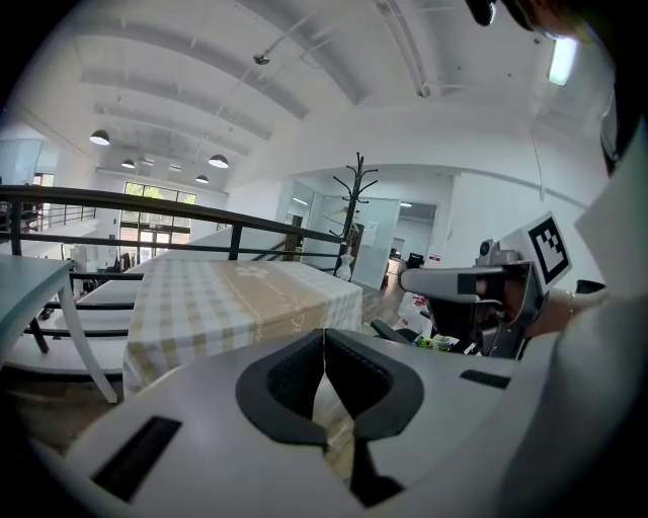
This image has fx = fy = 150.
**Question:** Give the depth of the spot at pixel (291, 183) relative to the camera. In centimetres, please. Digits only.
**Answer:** 342.1

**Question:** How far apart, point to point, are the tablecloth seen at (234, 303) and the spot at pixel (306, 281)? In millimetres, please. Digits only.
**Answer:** 415

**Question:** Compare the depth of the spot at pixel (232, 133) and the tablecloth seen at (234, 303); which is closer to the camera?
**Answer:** tablecloth seen at (234, 303)

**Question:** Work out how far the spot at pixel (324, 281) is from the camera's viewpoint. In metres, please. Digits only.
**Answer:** 0.873

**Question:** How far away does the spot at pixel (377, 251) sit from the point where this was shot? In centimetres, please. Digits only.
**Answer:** 381.7

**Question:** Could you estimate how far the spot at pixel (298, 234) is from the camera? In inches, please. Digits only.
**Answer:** 49.4

